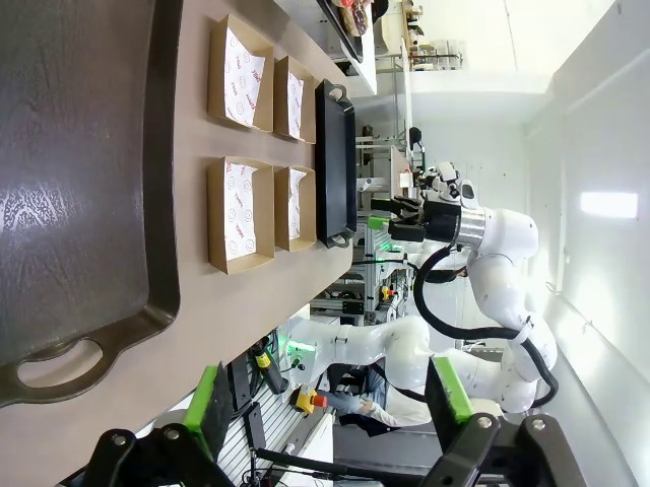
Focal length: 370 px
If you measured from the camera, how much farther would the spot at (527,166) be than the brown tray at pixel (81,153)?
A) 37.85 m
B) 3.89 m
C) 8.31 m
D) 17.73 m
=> B)
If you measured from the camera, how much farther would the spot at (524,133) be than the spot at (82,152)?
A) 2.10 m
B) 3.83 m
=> B)
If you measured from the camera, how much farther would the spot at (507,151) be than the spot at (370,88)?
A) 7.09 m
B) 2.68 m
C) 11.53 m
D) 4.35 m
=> B)
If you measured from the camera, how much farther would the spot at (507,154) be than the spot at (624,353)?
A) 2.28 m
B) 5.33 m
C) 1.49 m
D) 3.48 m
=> A)
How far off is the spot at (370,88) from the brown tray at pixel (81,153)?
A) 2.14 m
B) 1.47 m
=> B)
